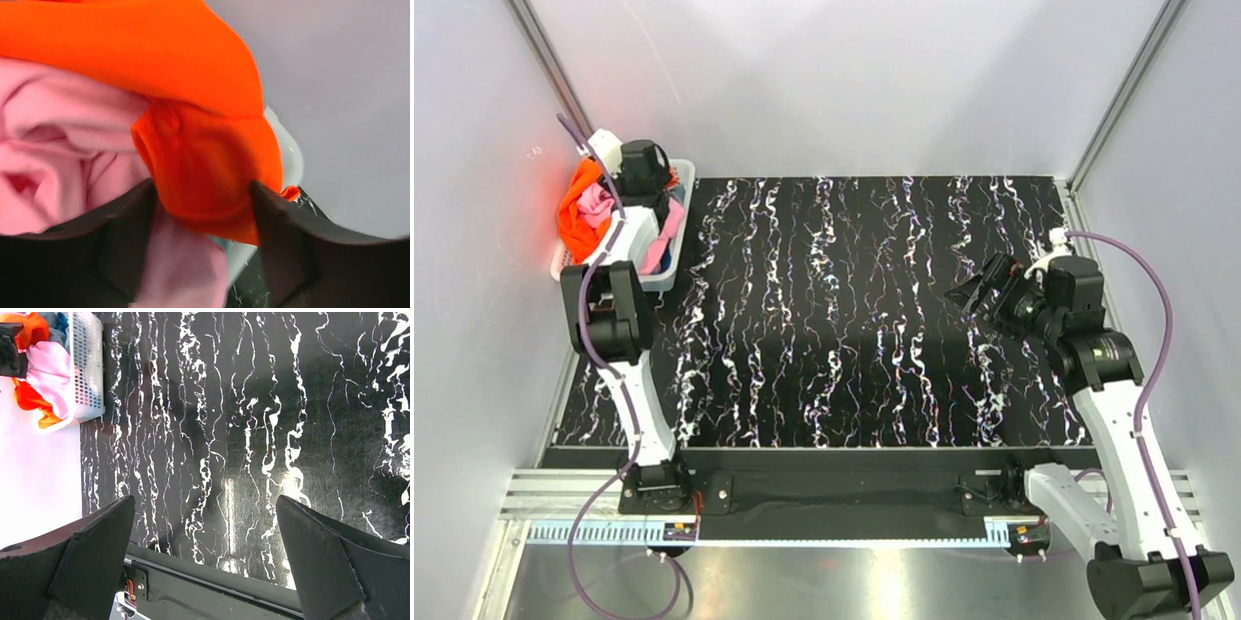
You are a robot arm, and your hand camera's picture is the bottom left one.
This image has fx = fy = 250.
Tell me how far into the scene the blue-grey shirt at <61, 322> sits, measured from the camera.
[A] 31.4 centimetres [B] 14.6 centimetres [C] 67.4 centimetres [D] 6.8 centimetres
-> C
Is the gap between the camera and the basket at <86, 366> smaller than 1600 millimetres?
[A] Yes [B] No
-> A
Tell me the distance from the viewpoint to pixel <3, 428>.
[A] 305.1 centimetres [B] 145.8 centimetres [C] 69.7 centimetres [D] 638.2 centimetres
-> C
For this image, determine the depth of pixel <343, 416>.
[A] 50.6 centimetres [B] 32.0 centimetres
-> B
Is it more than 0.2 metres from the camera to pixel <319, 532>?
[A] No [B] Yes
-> A
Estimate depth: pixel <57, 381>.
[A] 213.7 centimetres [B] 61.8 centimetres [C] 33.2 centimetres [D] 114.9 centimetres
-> B
